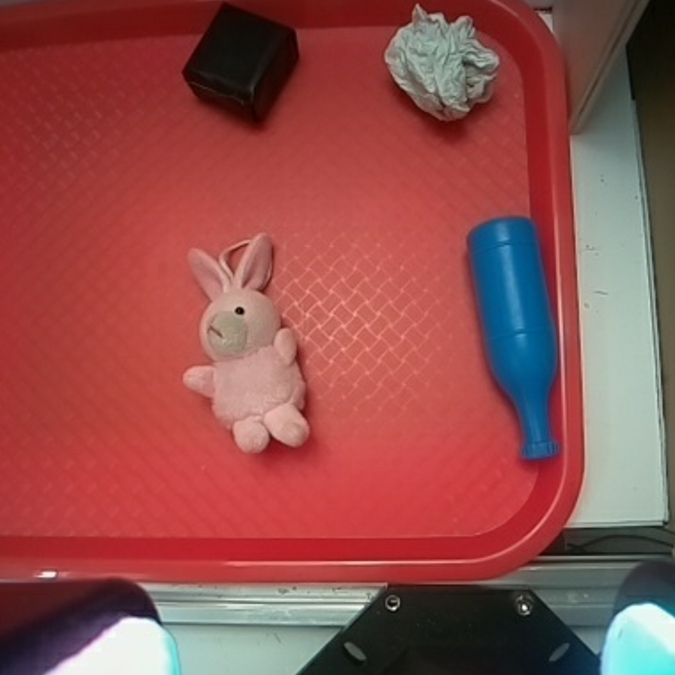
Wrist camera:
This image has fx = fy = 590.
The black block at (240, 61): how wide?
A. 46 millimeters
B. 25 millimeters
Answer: A.
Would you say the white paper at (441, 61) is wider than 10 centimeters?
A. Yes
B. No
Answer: B.
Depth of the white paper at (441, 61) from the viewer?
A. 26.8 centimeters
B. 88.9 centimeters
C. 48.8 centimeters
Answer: A.
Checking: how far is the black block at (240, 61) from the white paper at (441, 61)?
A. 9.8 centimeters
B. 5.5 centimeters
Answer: A.
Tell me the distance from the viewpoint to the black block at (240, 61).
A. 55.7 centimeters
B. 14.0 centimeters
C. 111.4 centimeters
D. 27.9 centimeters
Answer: D.
